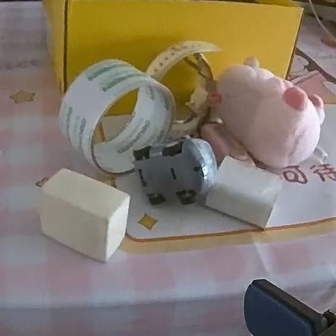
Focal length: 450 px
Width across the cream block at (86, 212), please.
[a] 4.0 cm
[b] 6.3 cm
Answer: [b]
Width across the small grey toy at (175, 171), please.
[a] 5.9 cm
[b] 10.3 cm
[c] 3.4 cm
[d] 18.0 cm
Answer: [a]
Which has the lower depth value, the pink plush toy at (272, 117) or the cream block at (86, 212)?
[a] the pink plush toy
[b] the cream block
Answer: [b]
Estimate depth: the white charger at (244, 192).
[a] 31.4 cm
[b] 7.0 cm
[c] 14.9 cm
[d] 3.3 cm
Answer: [a]
